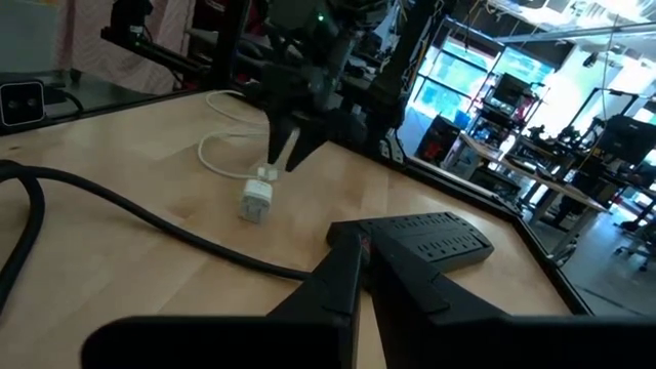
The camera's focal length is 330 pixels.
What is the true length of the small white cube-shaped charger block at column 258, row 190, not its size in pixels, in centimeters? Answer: In real life, the small white cube-shaped charger block at column 258, row 190 is about 4.5 centimeters long.
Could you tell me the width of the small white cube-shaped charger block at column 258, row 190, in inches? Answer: The true width of the small white cube-shaped charger block at column 258, row 190 is 1.2 inches.
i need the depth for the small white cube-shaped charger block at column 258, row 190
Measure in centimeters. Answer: The estimated depth of the small white cube-shaped charger block at column 258, row 190 from the camera is 36.4 centimeters.
